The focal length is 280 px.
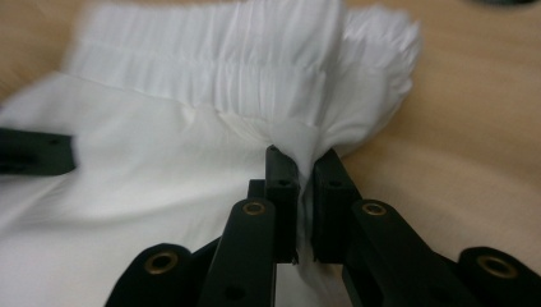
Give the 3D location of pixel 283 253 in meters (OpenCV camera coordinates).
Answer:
(0.004, 0.029, 0.080)

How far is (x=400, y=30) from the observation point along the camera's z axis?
0.412 ft

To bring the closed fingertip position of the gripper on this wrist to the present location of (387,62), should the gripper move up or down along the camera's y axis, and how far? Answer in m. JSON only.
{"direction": "up", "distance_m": 0.046}

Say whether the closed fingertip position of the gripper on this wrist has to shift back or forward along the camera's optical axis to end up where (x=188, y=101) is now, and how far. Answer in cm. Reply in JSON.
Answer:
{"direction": "forward", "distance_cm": 3.6}

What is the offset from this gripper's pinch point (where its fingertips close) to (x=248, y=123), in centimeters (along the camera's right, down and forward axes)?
(-1.9, -2.0, 1.2)

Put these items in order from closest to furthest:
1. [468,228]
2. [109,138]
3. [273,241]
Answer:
1. [273,241]
2. [468,228]
3. [109,138]

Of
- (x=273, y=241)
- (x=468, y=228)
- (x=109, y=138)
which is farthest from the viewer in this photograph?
(x=109, y=138)

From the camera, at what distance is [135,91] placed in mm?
165

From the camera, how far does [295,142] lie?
95 millimetres

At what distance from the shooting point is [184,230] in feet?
0.354

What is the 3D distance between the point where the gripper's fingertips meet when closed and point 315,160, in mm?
21

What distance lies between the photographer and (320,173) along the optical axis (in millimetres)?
83

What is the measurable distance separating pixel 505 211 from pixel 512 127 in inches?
1.50

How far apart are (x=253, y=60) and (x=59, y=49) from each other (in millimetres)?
176

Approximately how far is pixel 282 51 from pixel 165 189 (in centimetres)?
8.5

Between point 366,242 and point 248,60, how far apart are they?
109 mm

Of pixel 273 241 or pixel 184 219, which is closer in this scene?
pixel 273 241

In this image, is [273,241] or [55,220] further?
[55,220]

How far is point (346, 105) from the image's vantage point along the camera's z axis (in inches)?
4.36

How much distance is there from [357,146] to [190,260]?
7.6 centimetres

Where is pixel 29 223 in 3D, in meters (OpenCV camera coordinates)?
(-0.115, 0.034, 0.132)

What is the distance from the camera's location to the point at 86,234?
0.118m

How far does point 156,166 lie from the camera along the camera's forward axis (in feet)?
0.421

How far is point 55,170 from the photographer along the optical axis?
0.474ft

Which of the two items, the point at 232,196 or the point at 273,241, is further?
the point at 232,196

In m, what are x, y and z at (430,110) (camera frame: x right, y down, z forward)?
(0.075, -0.020, 0.129)

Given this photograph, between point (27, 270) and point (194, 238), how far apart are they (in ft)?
0.245
